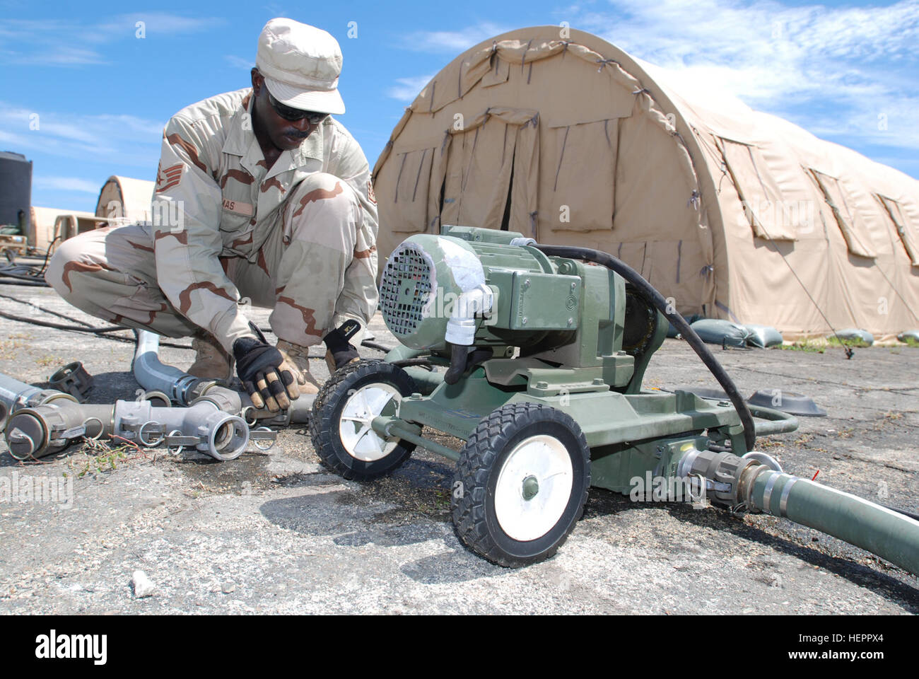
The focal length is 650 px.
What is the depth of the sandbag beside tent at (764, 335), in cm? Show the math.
Endpoints: (747, 337), (783, 340)
Physical size: about 37.0 cm
Apparent size = sqrt((783 - 747)^2 + (340 - 337)^2) = 36 px
Depth = focal length * physical size / apparent size = 650 * 37.0 / 36 = 668.1 cm
